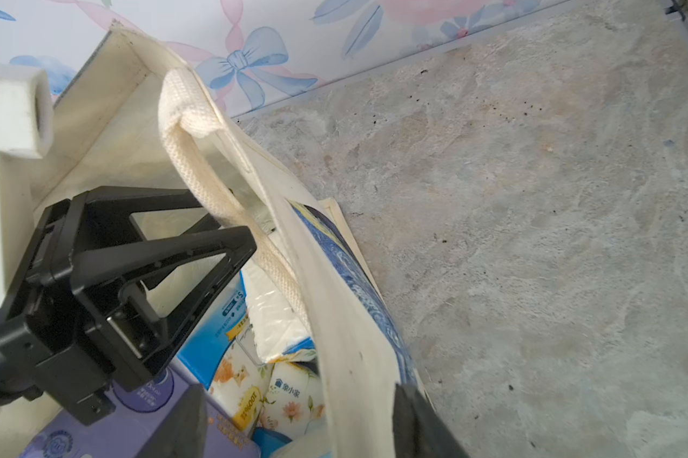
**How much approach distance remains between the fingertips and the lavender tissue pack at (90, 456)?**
In the gripper's forward direction, the gap from the tips to the lavender tissue pack at (90, 456) measures 0.065 m.

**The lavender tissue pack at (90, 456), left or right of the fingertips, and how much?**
Centering the tool tip on the lavender tissue pack at (90, 456) calls for a sideways translation of 0.129 m left.

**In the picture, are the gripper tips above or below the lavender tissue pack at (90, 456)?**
The gripper tips appear above the lavender tissue pack at (90, 456) in the picture.

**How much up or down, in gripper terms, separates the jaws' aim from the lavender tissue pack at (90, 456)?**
To line the gripper up with the lavender tissue pack at (90, 456) in its own frame, it must move 0.137 m down.

